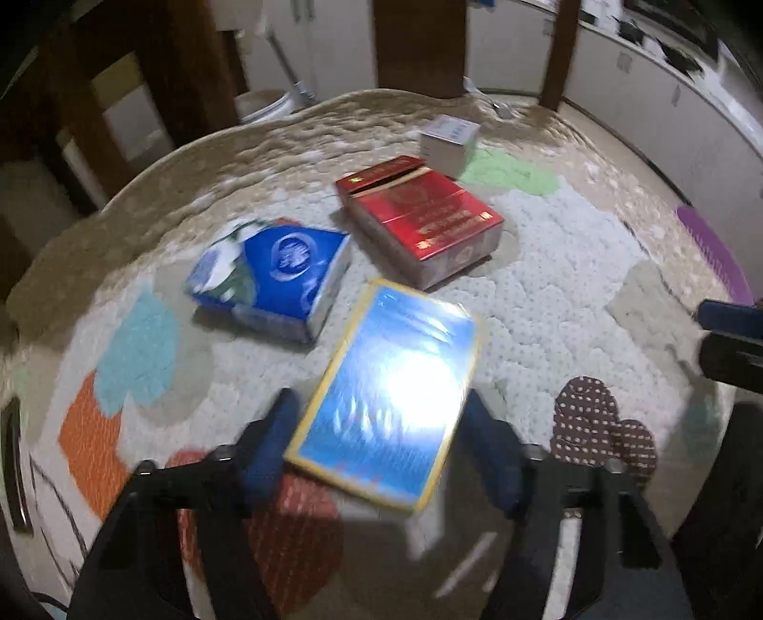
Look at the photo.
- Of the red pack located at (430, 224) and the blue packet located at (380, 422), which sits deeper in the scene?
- The red pack is further.
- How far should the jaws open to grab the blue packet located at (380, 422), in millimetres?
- That'd be about 53 millimetres.
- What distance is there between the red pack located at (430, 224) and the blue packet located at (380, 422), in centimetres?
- Just about 9.5 centimetres.
